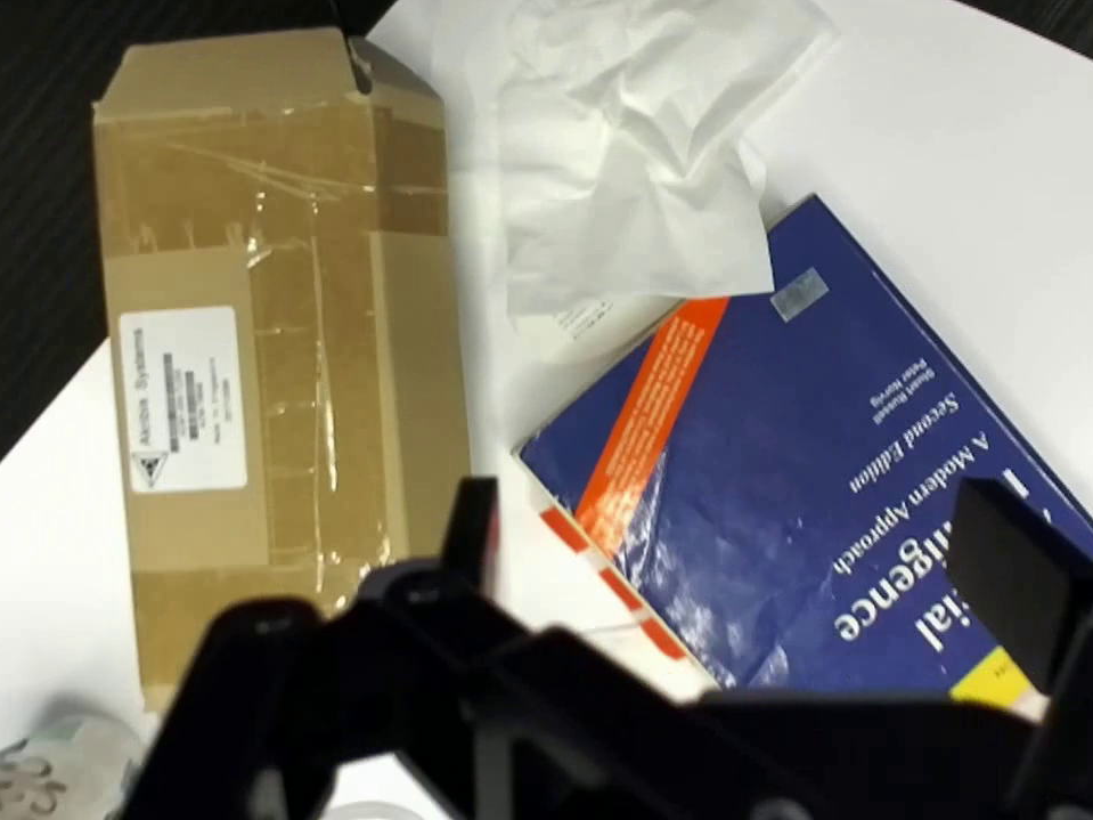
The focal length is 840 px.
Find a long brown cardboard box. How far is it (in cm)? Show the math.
Location: (271, 148)
Opposite edges: (117, 379), (458, 349)
Apparent size = sqrt((458 - 117)^2 + (379 - 349)^2) = 342 px
True size: about 13.9 cm
Depth = focal length * true size / apparent size = 840 * 13.9 / 342 = 34.1 cm
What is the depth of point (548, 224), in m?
0.409
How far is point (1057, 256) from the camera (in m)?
0.438
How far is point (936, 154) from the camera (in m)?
0.431
